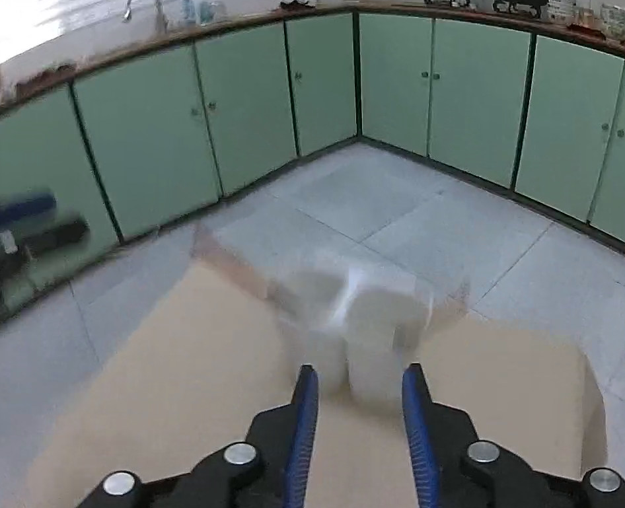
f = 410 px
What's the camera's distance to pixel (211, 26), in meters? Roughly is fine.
about 1.43 meters
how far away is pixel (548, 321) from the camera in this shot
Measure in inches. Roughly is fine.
about 42 inches
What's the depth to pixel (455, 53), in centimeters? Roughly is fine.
about 147 centimeters
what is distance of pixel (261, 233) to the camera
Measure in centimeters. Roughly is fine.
about 159 centimeters
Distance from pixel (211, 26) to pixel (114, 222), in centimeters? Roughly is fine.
about 87 centimeters
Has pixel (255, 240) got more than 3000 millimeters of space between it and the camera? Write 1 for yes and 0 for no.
0
